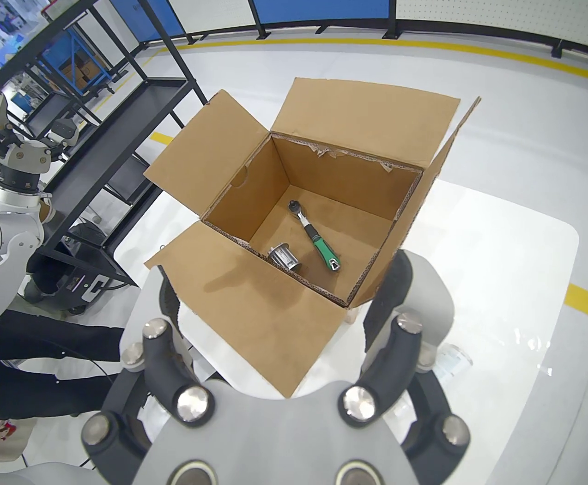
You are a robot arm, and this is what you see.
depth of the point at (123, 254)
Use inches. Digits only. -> 26.1
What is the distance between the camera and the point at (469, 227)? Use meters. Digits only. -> 0.421
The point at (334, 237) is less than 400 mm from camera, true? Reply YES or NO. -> NO
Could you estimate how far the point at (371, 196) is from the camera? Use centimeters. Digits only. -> 43.8
